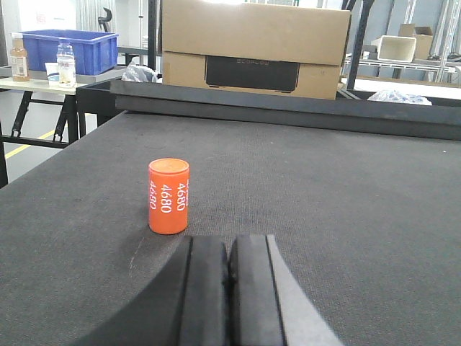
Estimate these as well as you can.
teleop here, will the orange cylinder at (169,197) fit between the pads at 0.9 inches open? Nope.
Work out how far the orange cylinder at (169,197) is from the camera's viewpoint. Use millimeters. 388 millimeters.
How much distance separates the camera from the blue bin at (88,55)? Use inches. 58.1 inches.
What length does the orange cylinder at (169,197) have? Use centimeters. 8.7 centimeters.
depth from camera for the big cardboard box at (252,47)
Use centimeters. 88.4 centimeters.
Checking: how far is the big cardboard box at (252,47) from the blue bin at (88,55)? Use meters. 0.877 meters.
